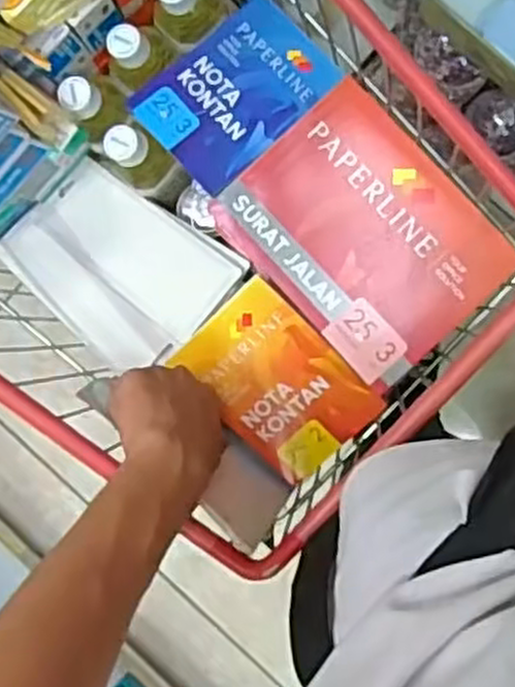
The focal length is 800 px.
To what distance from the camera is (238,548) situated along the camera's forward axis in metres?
0.567

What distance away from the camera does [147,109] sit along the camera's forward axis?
65.5cm

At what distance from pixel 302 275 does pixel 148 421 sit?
202mm

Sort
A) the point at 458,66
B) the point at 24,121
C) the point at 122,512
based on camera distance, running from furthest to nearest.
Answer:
1. the point at 458,66
2. the point at 24,121
3. the point at 122,512

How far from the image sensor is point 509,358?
49.73 inches

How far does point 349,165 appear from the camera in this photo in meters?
0.639

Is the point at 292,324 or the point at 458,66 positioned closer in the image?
the point at 292,324

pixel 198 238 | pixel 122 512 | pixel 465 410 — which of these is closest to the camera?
pixel 122 512

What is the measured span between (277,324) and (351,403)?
0.304 ft

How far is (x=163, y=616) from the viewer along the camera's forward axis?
142.8 cm

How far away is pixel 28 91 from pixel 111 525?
378 mm

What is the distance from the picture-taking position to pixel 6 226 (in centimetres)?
73.2

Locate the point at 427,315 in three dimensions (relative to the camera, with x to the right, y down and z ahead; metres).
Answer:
(0.136, -0.024, 0.633)

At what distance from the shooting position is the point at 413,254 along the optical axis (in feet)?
2.074

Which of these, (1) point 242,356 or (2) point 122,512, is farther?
(1) point 242,356

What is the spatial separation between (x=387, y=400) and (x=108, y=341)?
0.247 m

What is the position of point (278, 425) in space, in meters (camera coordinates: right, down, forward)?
(0.018, 0.067, 0.677)

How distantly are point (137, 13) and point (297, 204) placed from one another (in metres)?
0.229

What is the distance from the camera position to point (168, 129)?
652 millimetres

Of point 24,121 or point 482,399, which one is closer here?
point 24,121

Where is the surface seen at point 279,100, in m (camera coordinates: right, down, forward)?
(0.018, -0.206, 0.658)

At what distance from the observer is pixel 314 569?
467mm

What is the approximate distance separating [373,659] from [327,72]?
471 millimetres
